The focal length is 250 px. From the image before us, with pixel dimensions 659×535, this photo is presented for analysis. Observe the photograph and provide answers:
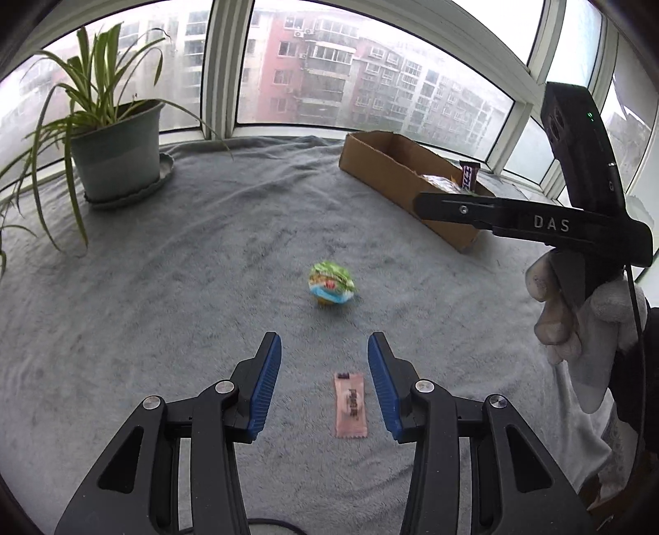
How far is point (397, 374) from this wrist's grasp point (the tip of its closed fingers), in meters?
0.054

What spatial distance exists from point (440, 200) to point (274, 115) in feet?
1.421

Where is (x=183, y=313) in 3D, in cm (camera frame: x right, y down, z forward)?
(-11.4, 3.2, 18.1)

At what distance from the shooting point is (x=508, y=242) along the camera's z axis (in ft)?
1.283

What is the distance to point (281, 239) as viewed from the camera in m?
0.261

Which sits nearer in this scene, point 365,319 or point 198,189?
point 365,319

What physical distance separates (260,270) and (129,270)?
0.440 feet

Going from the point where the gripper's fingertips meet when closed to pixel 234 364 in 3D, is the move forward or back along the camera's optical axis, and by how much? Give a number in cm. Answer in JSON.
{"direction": "forward", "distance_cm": 3.6}

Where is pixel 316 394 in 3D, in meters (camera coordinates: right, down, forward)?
(-0.006, 0.086, 0.165)

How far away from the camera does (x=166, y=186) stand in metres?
0.285

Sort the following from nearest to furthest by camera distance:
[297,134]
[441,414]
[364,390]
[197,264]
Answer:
[441,414], [364,390], [197,264], [297,134]

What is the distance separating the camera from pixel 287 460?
130 mm

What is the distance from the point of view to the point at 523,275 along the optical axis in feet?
1.092

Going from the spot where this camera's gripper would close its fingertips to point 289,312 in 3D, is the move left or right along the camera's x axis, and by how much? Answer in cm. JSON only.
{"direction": "left", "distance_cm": 2.8}

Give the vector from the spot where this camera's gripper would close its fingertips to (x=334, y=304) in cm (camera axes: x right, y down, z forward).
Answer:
(0.9, -0.8, 9.0)

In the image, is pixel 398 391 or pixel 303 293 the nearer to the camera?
pixel 398 391

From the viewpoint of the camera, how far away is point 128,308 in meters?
0.168

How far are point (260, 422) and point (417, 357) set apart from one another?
16.7 cm

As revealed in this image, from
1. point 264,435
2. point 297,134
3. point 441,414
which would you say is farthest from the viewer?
point 297,134

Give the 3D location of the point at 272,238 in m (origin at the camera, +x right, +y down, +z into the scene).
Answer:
(-0.054, -0.037, 0.257)

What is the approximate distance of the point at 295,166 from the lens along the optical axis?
370 mm

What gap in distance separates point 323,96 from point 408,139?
19.5 centimetres

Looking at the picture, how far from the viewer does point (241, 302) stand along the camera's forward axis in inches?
7.92

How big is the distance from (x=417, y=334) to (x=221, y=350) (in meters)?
0.168

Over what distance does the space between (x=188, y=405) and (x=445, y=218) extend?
156mm

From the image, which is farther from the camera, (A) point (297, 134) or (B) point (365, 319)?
(A) point (297, 134)

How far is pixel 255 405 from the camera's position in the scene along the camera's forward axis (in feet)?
0.231
